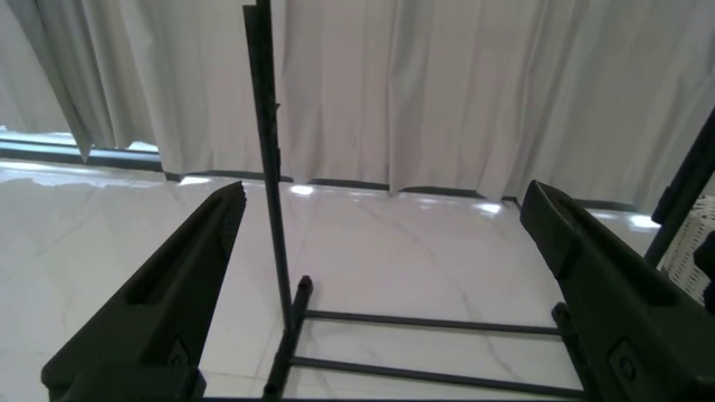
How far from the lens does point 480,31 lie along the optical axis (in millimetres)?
1263

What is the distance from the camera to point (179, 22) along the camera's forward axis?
129.0 centimetres

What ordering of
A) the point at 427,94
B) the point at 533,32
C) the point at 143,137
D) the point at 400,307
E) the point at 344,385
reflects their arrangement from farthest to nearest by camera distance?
1. the point at 143,137
2. the point at 427,94
3. the point at 533,32
4. the point at 400,307
5. the point at 344,385

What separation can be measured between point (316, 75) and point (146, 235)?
0.836 meters

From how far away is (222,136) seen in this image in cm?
152.5

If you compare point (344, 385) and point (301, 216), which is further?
point (301, 216)

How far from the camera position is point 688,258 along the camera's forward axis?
636 millimetres

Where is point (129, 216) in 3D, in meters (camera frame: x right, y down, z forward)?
(-0.831, 0.048, 1.310)

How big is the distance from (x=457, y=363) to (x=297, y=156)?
3.260 feet

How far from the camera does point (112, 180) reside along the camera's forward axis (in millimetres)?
1504

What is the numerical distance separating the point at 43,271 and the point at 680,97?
216.5 cm

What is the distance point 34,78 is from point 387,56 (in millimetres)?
1448

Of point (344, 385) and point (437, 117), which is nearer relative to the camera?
point (344, 385)

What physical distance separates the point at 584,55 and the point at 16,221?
201.6cm

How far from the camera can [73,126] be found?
1.452m

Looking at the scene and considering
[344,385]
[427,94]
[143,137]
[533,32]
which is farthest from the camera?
[143,137]

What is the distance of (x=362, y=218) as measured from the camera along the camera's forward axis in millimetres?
1389

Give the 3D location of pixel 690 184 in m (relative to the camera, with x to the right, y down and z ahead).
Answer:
(0.544, -0.030, 0.587)

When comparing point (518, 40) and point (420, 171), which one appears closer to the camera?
point (518, 40)

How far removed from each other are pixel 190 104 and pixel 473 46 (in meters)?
1.106

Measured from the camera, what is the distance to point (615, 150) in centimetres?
140.5

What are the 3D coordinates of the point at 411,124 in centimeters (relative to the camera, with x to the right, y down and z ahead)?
(21.8, -31.1, 143.8)

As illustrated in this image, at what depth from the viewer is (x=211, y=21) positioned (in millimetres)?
1295
